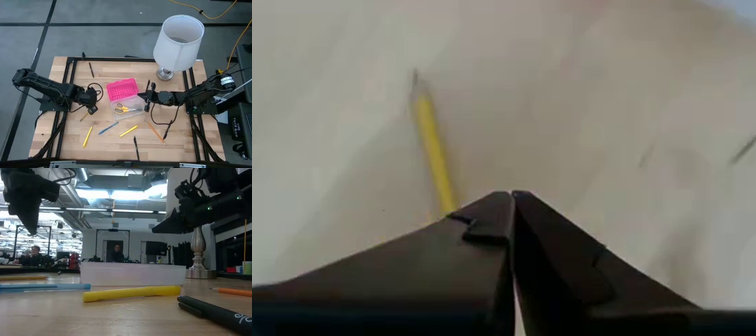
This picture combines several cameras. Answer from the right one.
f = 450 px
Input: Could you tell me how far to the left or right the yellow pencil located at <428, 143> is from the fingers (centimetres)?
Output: 2.3 cm left
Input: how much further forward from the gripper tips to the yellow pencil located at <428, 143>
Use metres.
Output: ~0.099 m
